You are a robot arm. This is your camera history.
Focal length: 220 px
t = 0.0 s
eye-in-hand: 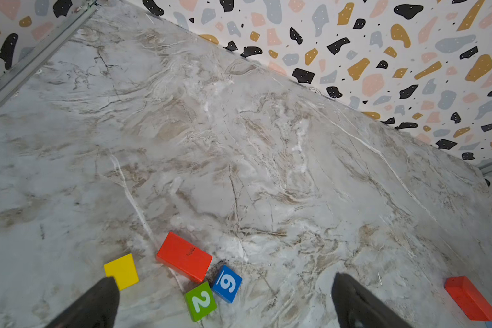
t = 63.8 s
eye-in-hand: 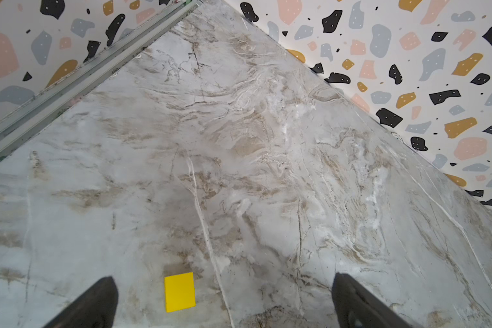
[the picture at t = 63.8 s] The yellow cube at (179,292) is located 6.2 inches from the end effector's fingertips.
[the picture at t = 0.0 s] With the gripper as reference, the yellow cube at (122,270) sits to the left.
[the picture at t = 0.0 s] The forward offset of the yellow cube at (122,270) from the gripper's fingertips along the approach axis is 4.3 inches.
